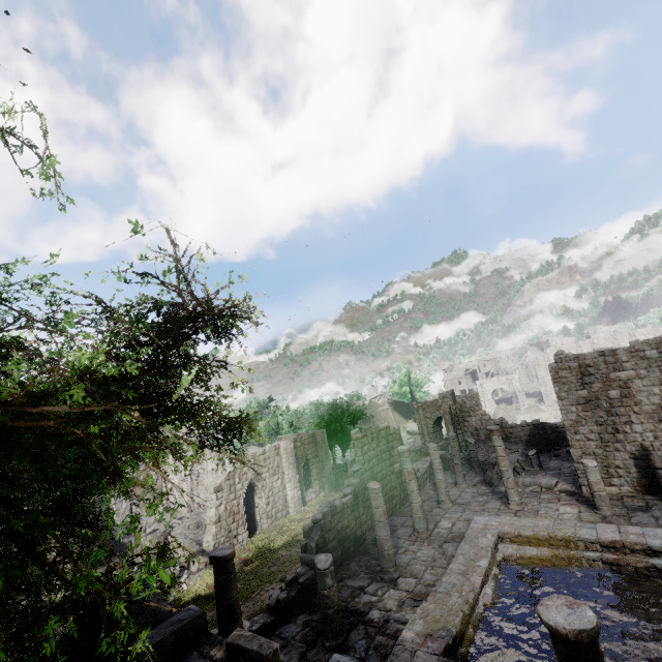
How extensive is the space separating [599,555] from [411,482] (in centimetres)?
702

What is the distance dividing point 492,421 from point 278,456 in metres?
18.6

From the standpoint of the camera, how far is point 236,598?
762 cm

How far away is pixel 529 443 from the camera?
87.5 feet

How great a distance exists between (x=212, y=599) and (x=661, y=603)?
18.3 metres

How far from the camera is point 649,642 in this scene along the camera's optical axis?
813cm

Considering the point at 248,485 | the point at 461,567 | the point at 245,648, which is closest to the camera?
the point at 245,648

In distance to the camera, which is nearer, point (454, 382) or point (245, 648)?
point (245, 648)

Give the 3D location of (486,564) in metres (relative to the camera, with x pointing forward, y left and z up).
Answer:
(11.86, -5.58, -8.36)

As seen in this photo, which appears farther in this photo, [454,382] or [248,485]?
[454,382]

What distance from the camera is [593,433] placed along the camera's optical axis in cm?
1652

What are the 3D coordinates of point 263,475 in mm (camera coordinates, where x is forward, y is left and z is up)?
(26609, 5447, -11600)

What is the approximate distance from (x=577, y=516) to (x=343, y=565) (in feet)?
34.0

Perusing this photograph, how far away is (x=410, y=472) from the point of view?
1577 centimetres

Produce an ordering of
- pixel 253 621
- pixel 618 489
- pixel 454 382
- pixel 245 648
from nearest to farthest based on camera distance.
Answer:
pixel 245 648, pixel 253 621, pixel 618 489, pixel 454 382

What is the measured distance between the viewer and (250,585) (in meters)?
17.2

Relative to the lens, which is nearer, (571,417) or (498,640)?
(498,640)

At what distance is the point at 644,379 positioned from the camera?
51.7ft

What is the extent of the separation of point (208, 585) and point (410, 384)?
65.8 metres

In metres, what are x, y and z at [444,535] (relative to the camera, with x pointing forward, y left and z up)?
(15.05, -5.15, -9.29)

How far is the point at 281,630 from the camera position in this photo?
10836mm

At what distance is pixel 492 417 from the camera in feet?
158

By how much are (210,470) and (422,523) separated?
2544 centimetres
